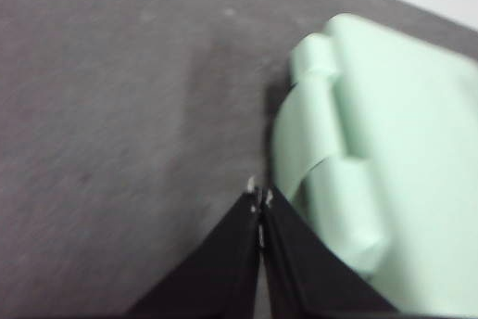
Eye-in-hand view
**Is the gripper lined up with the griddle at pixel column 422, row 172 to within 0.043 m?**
nope

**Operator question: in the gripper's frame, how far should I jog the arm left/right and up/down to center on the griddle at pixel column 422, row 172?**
right: 0.084 m, then down: 0.044 m

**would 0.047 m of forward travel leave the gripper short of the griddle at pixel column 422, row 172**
yep

